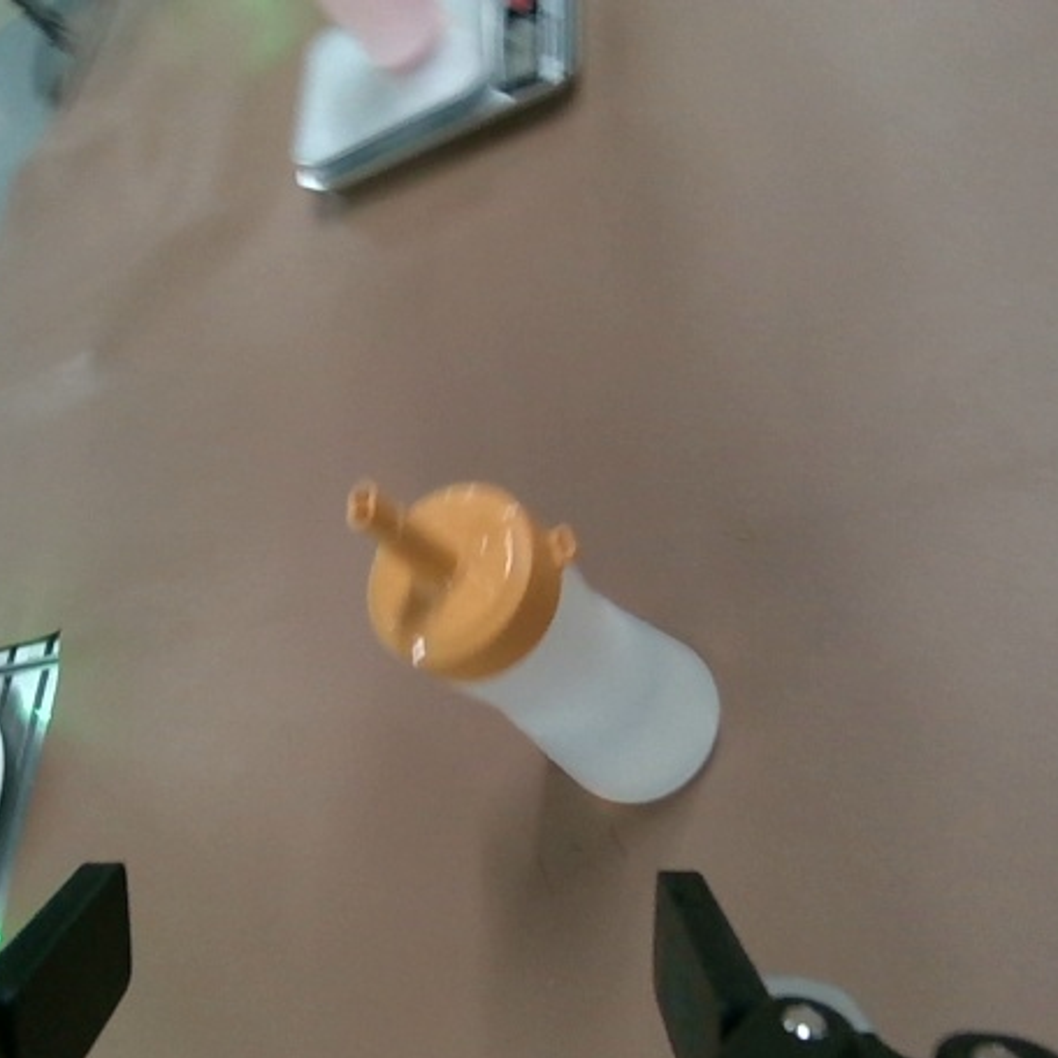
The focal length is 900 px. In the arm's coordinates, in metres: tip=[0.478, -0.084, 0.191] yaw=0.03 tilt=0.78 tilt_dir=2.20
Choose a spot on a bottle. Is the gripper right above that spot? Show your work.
Bottle: pixel (481, 602)
Where the gripper would land: (707, 962)
Gap right in the picture: about -0.004 m
Gap up in the picture: about 0.077 m
Picture right, in the arm's axes = (cos(yaw), sin(yaw)) = (cos(0.03), sin(0.03)) = (1.000, 0.030)
Picture up, in the arm's axes = (-sin(yaw), cos(yaw)) = (-0.030, 1.000)
Move = gap right * picture right + gap up * picture up = -0.004 * (1.000, 0.030) + 0.077 * (-0.030, 1.000) = (-0.006, 0.077) m
Target = tip + move = (0.478, -0.084) + (-0.006, 0.077) = (0.472, -0.007) m
Length of the move = sqrt((-0.006)^2 + 0.077^2) = 0.077 m
Lined up (within 0.02 m)? 0.077 >= 0.02, so no
